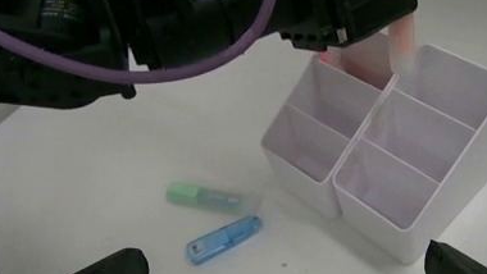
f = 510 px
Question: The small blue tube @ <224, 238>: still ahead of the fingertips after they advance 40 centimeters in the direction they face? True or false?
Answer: false

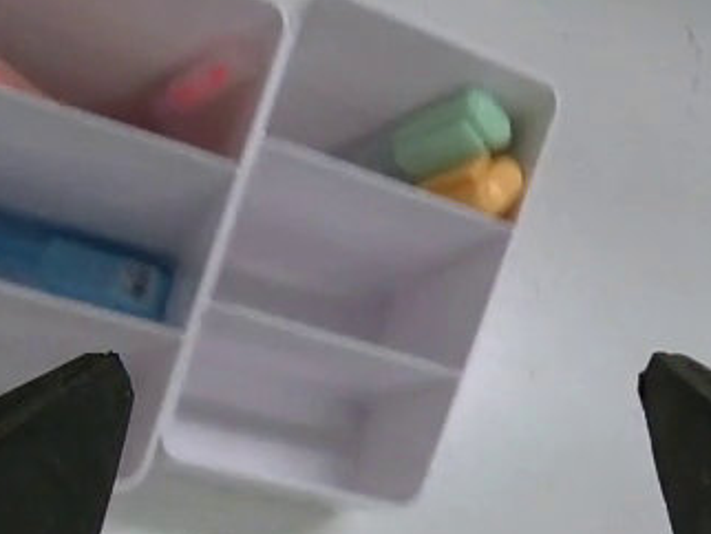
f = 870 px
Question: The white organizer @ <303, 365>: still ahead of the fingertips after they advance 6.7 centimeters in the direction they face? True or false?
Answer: true

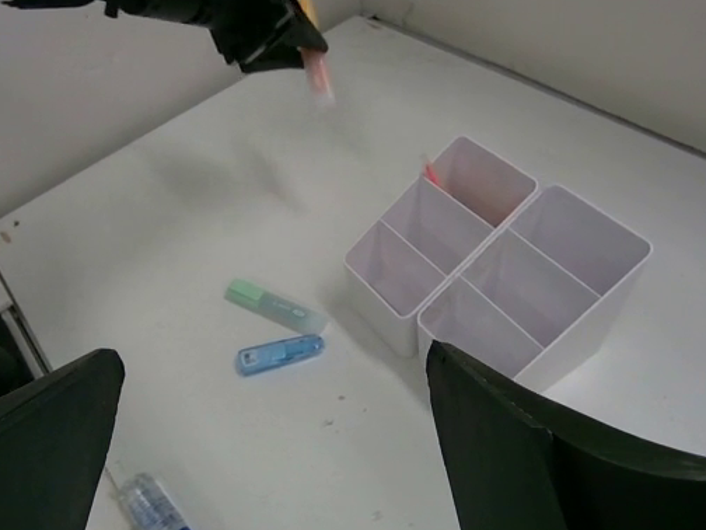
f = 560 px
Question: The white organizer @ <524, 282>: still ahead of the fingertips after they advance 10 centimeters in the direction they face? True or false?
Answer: true

